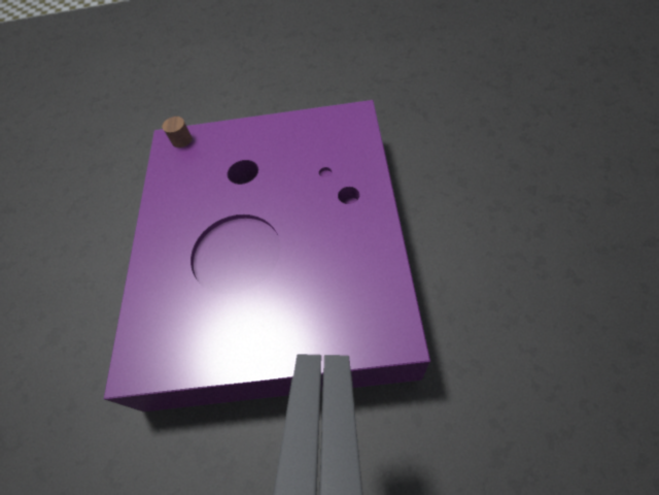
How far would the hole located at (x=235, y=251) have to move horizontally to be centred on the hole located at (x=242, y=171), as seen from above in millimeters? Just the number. 53
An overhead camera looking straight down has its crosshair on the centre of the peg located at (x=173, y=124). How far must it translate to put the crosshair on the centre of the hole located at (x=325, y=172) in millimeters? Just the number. 96
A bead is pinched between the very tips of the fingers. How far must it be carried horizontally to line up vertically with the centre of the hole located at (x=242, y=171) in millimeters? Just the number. 136
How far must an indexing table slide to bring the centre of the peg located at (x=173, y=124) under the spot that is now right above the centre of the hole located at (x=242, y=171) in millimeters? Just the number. 51
